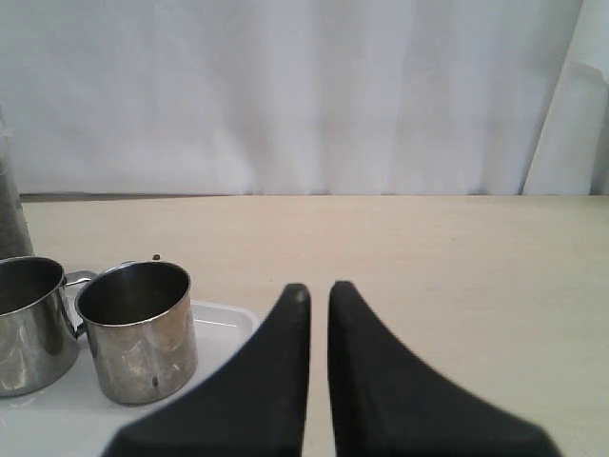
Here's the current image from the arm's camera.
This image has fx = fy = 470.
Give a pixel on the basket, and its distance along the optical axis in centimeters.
No basket in view, so I can't say.

Quick one: the point at column 142, row 165 or the point at column 98, row 357, which is farther out from the camera? Tell me briefly.
Looks like the point at column 142, row 165.

Find the tray and give the pixel.
column 224, row 326

